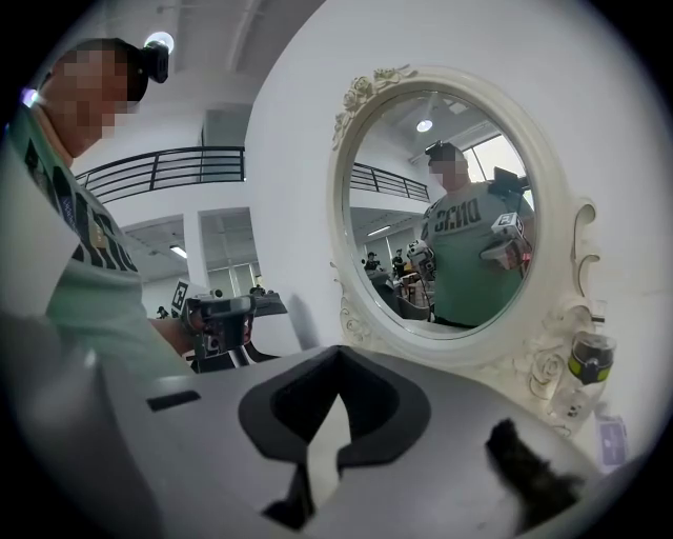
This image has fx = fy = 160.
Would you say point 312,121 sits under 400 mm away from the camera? no
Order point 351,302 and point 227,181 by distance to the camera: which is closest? point 351,302
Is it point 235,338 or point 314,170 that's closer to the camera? point 235,338
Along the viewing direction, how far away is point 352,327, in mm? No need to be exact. 521
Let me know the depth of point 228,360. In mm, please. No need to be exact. 575
